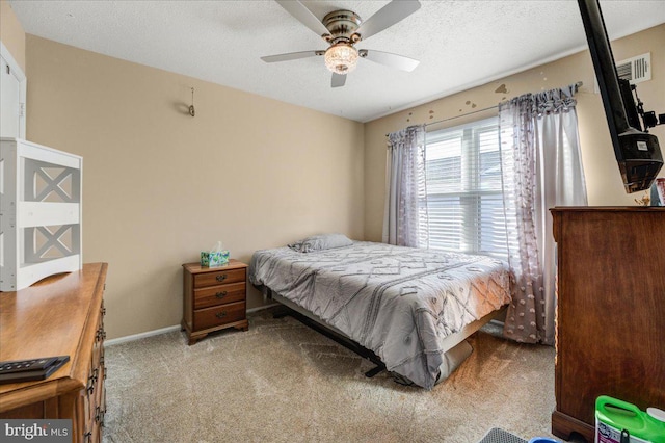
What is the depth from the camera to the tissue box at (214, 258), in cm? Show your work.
Opposite edges: (200, 259), (229, 258)
Physical size across the line of sight ≈ 28.1 cm
Size in the image = √((229 − 200)² + (259 − 258)²) = 29 px
Focal length ≈ 290 px
Depth = focal length × physical size ÷ size in the image = 290 × 28.1 ÷ 29 = 281.0 cm
